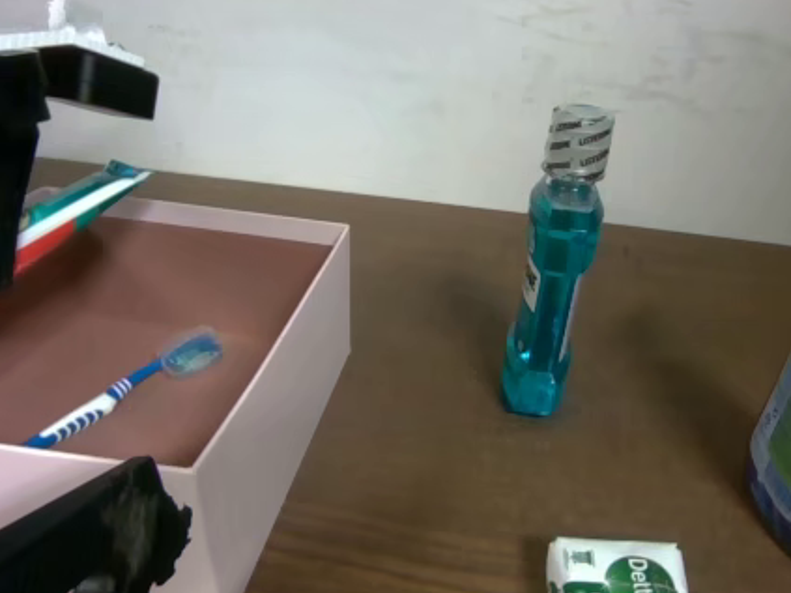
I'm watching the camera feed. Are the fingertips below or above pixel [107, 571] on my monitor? Above
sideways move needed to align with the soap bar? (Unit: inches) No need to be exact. 2 inches right
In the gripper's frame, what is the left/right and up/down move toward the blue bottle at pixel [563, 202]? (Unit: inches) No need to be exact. 2 inches right, then 1 inch down
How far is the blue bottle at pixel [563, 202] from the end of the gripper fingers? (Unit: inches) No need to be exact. Approximately 9 inches
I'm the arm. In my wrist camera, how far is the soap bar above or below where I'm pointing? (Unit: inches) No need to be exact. 5 inches down
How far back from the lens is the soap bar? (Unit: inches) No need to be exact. Approximately 9 inches
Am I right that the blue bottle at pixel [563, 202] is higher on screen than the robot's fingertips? Yes
